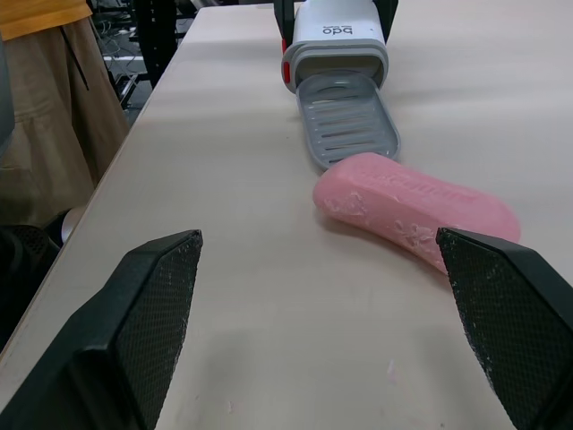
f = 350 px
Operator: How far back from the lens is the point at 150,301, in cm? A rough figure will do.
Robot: That's 7 cm.
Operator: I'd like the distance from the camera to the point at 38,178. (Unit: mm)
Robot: About 582 mm from the camera.
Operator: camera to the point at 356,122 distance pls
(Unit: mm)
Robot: It's roughly 238 mm from the lens.
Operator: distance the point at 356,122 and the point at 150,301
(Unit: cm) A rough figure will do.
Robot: They're about 20 cm apart.
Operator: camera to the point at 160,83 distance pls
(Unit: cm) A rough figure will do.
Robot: 38 cm from the camera.
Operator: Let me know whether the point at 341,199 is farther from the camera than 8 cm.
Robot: yes
